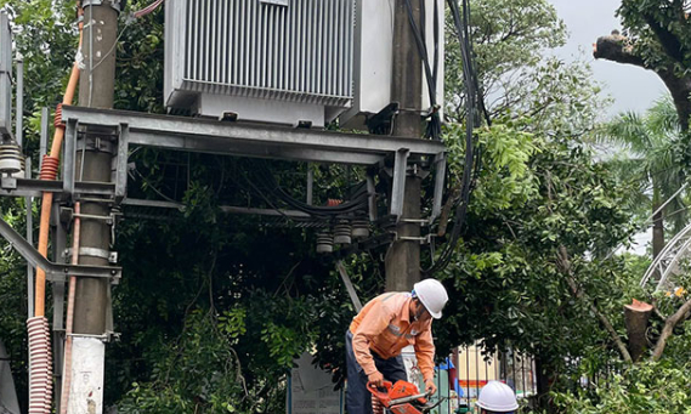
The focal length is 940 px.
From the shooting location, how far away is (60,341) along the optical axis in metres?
8.04

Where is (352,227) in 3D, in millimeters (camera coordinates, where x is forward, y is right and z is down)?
(9343, 69, 205)

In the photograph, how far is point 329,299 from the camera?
35.3 ft

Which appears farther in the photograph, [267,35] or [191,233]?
[191,233]

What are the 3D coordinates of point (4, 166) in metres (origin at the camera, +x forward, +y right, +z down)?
(7.13, -2.63, -0.31)

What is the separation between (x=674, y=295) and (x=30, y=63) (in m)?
8.67

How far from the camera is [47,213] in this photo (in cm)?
770

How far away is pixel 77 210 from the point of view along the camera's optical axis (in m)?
7.50

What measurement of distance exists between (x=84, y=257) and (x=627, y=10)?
28.0ft

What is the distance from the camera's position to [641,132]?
26967 millimetres

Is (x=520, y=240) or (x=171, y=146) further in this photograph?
(x=520, y=240)

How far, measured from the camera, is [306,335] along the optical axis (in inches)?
406

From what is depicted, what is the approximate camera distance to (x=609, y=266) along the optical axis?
11.6 m

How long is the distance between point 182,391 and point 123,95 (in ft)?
10.2

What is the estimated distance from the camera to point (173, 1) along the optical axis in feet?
26.3

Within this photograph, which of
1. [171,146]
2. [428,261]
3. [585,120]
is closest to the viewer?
[171,146]

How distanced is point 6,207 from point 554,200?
6847mm

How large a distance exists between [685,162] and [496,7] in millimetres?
9728

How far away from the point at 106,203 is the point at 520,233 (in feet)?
15.8

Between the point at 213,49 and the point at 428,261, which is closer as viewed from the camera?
the point at 213,49

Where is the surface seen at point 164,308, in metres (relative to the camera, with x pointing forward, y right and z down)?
(10.35, -2.01, 1.13)

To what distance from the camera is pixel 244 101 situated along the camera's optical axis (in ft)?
26.7

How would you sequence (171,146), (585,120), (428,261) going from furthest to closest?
(585,120), (428,261), (171,146)
